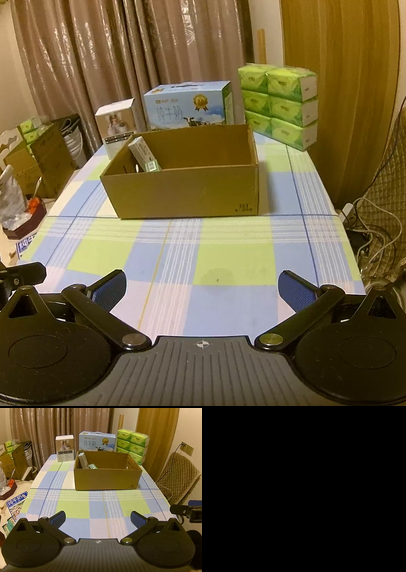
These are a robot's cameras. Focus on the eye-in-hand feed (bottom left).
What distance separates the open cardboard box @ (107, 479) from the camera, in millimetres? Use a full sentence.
The open cardboard box @ (107, 479) is at a depth of 470 mm.
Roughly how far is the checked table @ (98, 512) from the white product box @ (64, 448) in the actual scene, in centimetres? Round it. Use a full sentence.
The straight-line distance between the checked table @ (98, 512) and the white product box @ (64, 448) is 51 cm.
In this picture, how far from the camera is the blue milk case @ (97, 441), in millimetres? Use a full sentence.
The z-distance from the camera to the blue milk case @ (97, 441) is 666 mm.
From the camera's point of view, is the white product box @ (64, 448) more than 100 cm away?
no
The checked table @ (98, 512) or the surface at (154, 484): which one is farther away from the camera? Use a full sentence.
Of the checked table @ (98, 512) and the surface at (154, 484), the one sitting further away is the surface at (154, 484).
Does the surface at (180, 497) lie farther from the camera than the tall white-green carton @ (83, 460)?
yes
